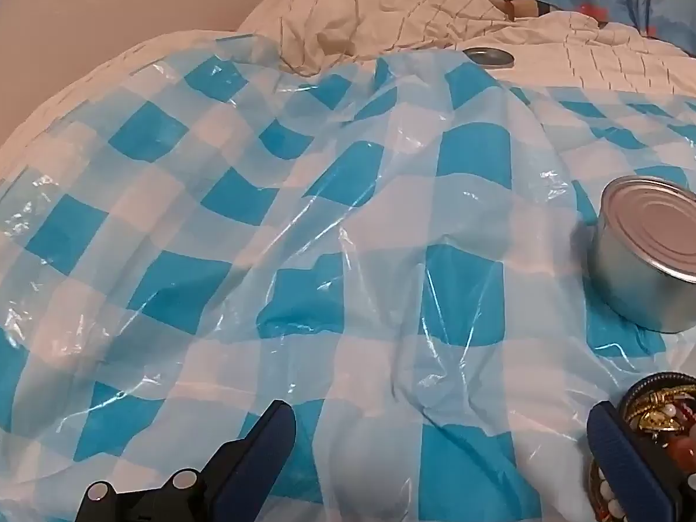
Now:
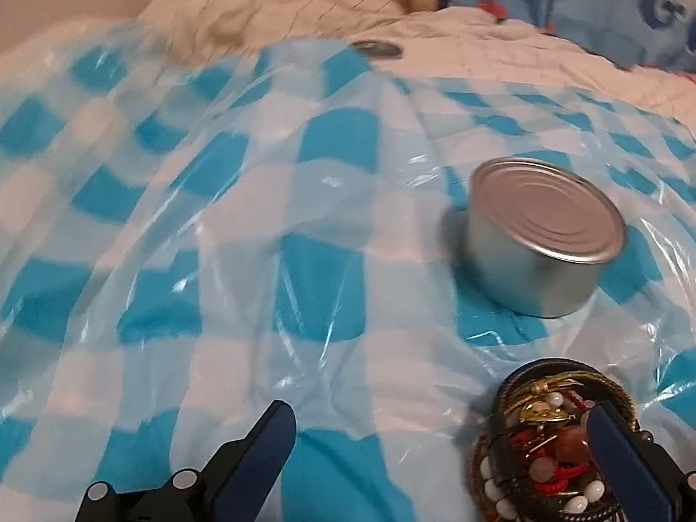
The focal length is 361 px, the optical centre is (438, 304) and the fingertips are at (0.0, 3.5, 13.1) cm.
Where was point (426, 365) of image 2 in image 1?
[558, 372]
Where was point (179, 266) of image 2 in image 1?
[322, 268]
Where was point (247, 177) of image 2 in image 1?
[387, 188]
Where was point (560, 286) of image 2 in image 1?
[680, 304]
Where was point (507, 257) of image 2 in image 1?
[634, 275]
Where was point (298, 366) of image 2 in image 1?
[441, 367]
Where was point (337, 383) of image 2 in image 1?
[475, 384]
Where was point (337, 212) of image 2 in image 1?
[477, 225]
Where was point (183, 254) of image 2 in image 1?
[326, 258]
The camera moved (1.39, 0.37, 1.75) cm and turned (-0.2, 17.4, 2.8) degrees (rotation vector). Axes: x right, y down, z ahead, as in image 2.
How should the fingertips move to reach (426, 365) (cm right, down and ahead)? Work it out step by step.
Match in image 1: (558, 372)
Lens distortion: too large to triangulate
Depth ≈ 17.9 cm
Right of the camera = (x − centre x) × depth / focal length = (426 − 438) × 17.9 / 361 = -0.6 cm
Down from the camera = (y − centre y) × depth / focal length = (365 − 304) × 17.9 / 361 = 3.0 cm
From the fingertips = (right, down, depth) − fingertips = (-0.6, 3.0, 17.9) − (0.0, 3.5, 13.1) = (-0.6, -0.5, 4.8) cm
Between the fingers? no
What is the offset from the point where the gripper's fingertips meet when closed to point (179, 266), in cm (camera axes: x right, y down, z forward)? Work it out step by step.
Match in image 1: (322, 268)
Lens distortion: too large to triangulate
Depth ≈ 16.8 cm
Right of the camera ≈ -14.9 cm
Down from the camera ≈ -2.2 cm
From the fingertips = (right, down, depth) − fingertips = (-14.9, -2.2, 16.8) − (0.0, 3.5, 13.1) = (-14.9, -5.7, 3.7) cm
Between the fingers? no
